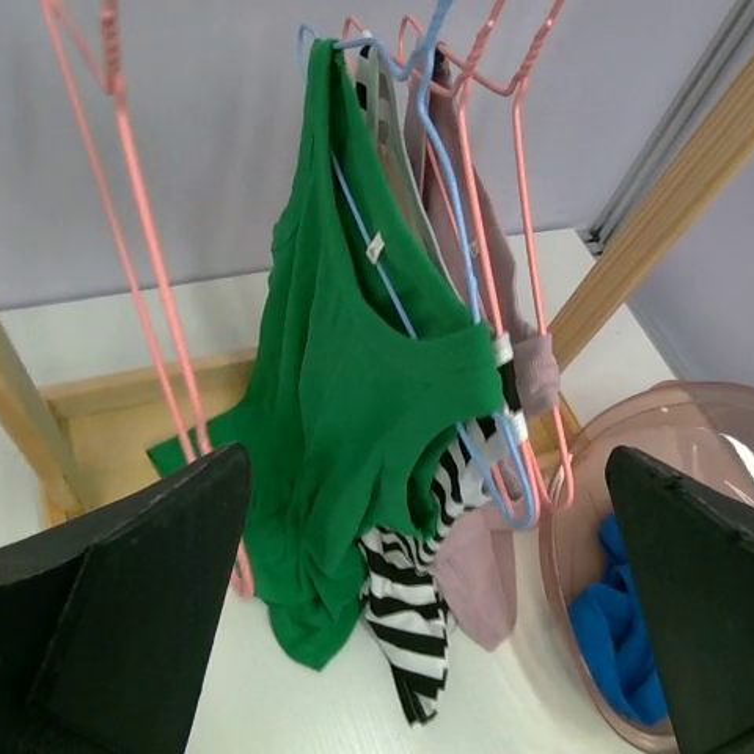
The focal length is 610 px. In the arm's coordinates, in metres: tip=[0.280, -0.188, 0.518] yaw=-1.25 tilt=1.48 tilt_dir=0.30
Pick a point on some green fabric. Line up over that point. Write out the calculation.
Green fabric: pixel (351, 409)
Spot straight below the gripper: (285, 711)
Gap right in the image ~ 0.005 m
Gap up in the image ~ 0.176 m
Image right, in the arm's axes = (cos(yaw), sin(yaw)) = (cos(-1.25), sin(-1.25)) = (0.315, -0.949)
Image up, in the arm's axes = (-sin(yaw), cos(yaw)) = (0.949, 0.315)
Move = gap right * image right + gap up * image up = 0.005 * (0.315, -0.949) + 0.176 * (0.949, 0.315) = (0.169, 0.051) m
New position = tip + move = (0.280, -0.188) + (0.169, 0.051) = (0.449, -0.137) m
Length of the move = sqrt(0.169**2 + 0.051**2) = 0.177 m
Lined up before the move (within 0.02 m)? 0.177 >= 0.02, so no
